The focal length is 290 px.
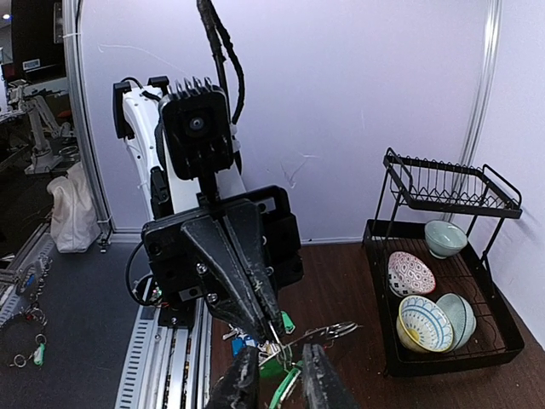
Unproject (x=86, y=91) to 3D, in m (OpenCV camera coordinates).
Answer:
(-0.437, -0.253, 0.535)

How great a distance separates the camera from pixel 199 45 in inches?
20.80

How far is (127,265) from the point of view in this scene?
616 millimetres

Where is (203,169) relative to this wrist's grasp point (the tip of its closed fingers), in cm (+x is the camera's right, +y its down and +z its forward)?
(-4.3, -7.2, 6.7)

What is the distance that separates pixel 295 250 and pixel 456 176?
2.382ft

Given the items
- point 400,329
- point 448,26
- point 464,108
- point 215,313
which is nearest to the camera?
point 215,313

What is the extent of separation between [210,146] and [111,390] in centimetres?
46.2

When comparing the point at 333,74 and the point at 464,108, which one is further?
the point at 464,108

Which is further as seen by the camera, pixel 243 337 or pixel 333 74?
pixel 333 74

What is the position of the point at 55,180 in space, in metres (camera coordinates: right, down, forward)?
(-0.620, -0.060, 0.649)

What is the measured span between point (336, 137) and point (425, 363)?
1.696 ft

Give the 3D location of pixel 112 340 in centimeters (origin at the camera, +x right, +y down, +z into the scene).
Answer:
(-30.6, 26.0, 44.0)

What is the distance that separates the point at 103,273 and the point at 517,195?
0.95 metres

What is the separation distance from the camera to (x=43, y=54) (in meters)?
0.50

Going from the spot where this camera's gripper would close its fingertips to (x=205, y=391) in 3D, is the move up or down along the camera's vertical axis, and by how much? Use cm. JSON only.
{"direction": "down", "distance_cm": 24.9}

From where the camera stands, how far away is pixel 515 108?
20.57 inches

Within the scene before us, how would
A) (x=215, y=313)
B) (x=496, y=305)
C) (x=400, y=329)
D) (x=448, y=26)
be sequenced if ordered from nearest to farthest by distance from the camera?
(x=215, y=313), (x=400, y=329), (x=496, y=305), (x=448, y=26)

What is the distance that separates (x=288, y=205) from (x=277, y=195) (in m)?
0.01

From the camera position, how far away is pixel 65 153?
102.8 centimetres

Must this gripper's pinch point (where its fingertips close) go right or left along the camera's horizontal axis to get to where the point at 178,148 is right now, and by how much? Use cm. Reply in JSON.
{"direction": "left", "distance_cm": 5.3}

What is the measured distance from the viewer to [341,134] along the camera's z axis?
2.189ft

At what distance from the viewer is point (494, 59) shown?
0.56 m

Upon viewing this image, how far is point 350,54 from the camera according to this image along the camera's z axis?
0.57 metres

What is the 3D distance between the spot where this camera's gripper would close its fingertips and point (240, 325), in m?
0.05

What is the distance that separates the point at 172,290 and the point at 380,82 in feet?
2.07

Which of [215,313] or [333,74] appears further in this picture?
[333,74]

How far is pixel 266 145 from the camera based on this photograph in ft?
2.19
